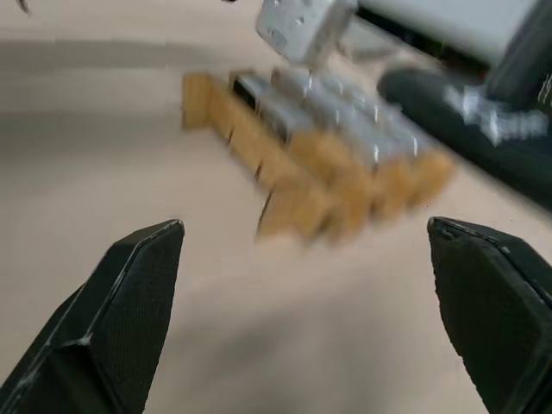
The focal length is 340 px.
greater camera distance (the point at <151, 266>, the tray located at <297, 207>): tray located at <297, 207>
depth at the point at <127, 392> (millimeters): 64
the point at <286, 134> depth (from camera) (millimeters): 255
